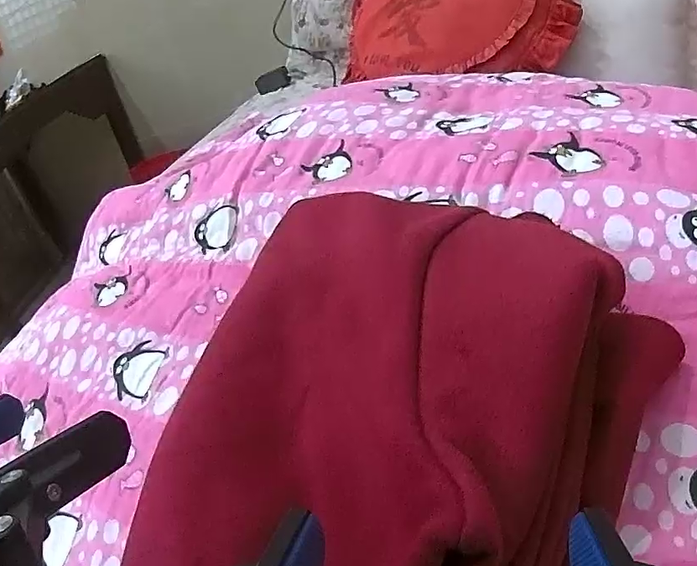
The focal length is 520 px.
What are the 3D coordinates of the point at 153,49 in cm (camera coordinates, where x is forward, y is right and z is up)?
(153.6, -67.9, 80.1)

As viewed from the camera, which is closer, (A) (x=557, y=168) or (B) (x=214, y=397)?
(B) (x=214, y=397)

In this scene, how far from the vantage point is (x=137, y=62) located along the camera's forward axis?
5.227 ft

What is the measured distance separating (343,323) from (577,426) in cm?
10.4

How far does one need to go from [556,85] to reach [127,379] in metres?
0.44

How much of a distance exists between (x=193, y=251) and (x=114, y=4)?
156.2 centimetres

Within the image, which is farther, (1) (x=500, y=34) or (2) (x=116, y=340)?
(1) (x=500, y=34)

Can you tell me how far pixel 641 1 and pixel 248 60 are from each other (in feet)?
3.70

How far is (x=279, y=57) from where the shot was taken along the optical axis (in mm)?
1401

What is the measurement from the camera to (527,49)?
636 millimetres

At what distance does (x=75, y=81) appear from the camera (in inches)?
60.54

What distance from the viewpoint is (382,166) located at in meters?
0.38

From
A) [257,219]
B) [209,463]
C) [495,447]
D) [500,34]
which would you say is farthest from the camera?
[500,34]

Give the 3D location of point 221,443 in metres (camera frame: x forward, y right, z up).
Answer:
(0.200, -0.054, -0.063)

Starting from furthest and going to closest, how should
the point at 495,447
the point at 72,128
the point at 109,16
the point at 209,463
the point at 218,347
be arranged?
1. the point at 72,128
2. the point at 109,16
3. the point at 218,347
4. the point at 209,463
5. the point at 495,447

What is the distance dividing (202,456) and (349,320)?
83 millimetres

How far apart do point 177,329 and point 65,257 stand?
237.0cm

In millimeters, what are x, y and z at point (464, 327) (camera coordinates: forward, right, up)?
(178, 41, -15)

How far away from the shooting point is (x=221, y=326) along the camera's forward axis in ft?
0.82

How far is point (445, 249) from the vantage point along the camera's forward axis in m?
0.21

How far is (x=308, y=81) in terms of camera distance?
1.01 metres

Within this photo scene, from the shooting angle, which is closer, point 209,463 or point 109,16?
point 209,463

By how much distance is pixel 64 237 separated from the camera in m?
2.30
